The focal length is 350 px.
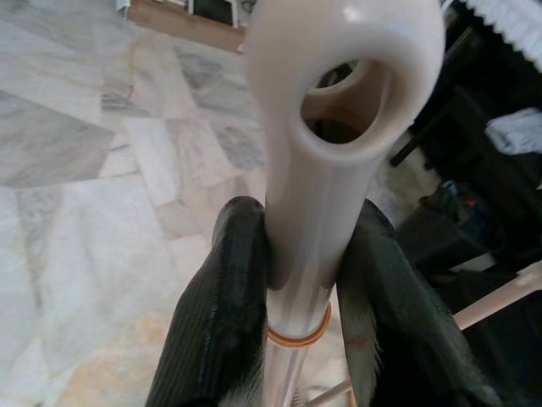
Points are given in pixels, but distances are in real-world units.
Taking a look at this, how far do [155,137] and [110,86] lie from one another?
0.831 ft

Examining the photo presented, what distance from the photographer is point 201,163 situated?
1.137m

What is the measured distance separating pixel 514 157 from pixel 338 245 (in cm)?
135.2

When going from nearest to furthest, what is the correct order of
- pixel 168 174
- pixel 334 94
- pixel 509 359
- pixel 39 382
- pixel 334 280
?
pixel 334 94 < pixel 334 280 < pixel 39 382 < pixel 509 359 < pixel 168 174

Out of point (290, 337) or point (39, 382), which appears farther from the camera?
point (39, 382)

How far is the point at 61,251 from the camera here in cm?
80.6

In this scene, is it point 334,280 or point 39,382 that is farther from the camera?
point 39,382

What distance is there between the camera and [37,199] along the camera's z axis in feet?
2.783

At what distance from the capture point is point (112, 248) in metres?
0.855

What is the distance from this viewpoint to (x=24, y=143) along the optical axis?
91.2 cm

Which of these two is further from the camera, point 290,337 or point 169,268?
point 169,268

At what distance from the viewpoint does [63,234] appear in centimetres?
82.8

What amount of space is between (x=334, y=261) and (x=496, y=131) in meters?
1.372

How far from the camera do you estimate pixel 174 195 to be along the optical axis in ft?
3.345

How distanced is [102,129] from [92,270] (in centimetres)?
46.0

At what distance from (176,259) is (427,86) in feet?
2.952

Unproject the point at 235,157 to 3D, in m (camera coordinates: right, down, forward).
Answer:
(-0.140, -0.159, 1.222)

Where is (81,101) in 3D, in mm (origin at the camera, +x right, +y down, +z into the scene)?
(-607, -316, 1076)

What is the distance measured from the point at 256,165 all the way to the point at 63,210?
24.42 inches

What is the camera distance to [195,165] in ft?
3.678

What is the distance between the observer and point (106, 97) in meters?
1.131

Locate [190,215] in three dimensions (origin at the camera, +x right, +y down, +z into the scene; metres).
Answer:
(-0.245, 0.038, 1.002)

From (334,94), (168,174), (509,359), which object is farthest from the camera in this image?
(168,174)
